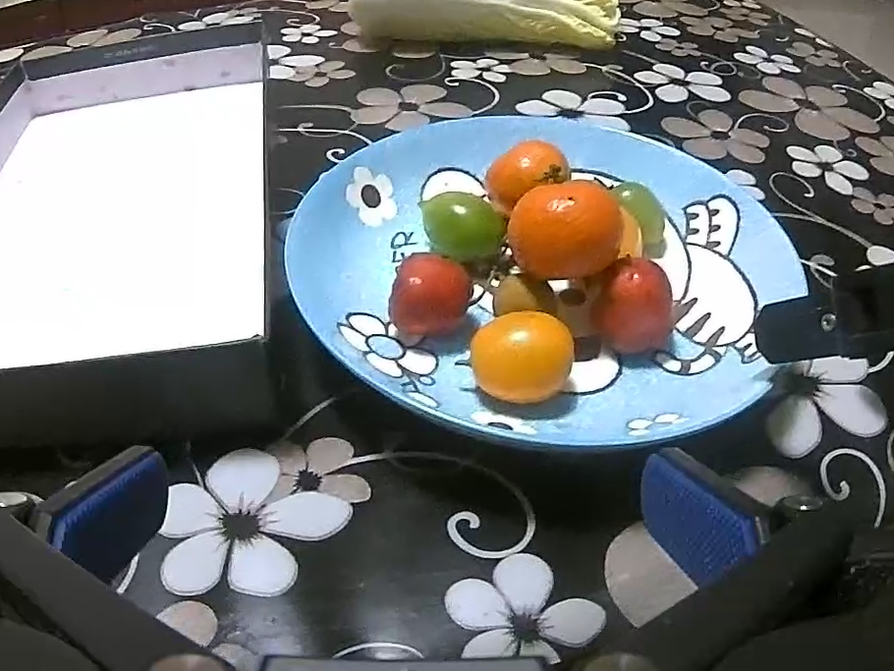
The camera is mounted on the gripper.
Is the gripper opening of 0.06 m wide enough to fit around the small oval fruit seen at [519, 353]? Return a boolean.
True
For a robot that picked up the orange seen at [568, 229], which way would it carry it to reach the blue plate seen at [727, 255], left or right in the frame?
Right
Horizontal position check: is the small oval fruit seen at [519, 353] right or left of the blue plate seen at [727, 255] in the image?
Left
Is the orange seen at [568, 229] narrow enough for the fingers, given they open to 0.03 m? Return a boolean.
False
